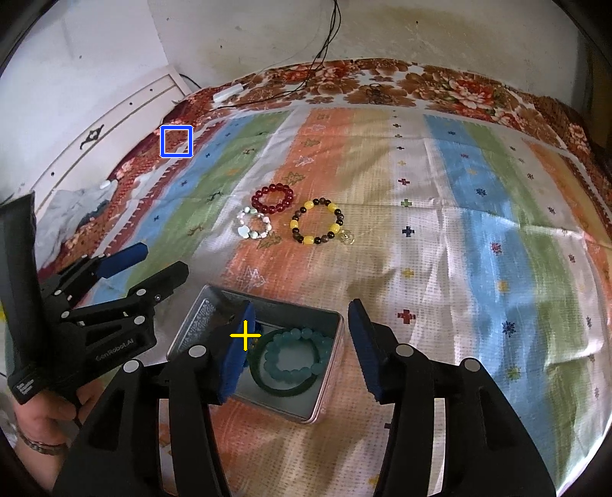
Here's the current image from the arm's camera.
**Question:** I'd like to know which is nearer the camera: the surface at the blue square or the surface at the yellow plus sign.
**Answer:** The surface at the yellow plus sign.

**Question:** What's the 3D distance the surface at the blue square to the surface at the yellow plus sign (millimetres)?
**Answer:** 836 mm.

